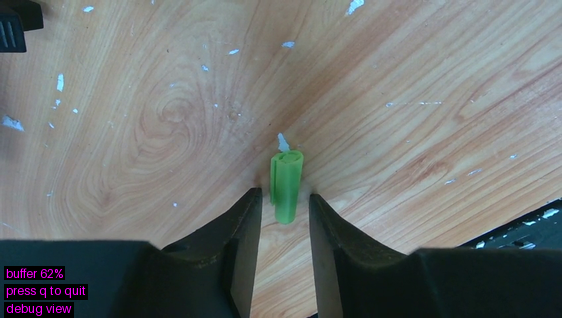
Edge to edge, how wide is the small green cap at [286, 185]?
0.6 inches
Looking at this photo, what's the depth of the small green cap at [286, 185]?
5.4 inches
